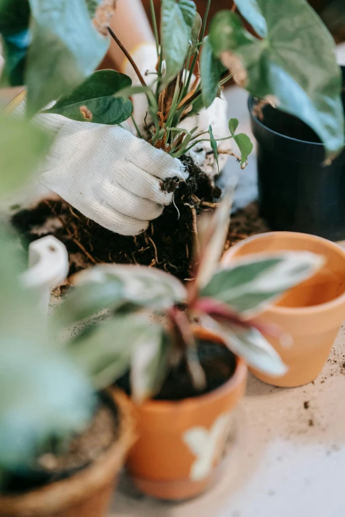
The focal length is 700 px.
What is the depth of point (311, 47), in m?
0.575
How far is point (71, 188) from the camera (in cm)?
72.7
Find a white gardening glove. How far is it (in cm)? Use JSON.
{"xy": [108, 173], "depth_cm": 72.5}
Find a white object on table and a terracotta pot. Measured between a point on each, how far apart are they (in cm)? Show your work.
White object on table: pixel (45, 267), depth: about 60.9 cm
Terracotta pot: pixel (184, 438), depth: about 53.8 cm
Offset across the image: about 17.7 cm
Depth offset = 60.9 - 53.8 = 7.1 cm
Distance = sqrt(offset across the image^2 + depth offset^2) = sqrt(17.7^2 + 7.1^2) = 19.1 cm
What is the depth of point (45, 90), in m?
0.519
